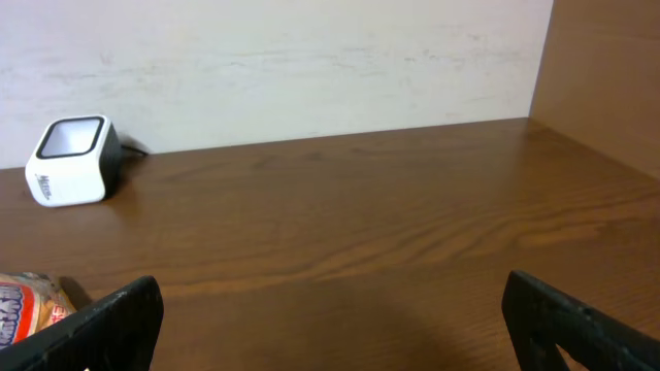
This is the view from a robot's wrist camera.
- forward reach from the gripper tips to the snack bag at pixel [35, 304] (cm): 11.4
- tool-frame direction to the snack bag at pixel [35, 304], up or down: down
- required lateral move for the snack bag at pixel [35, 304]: left
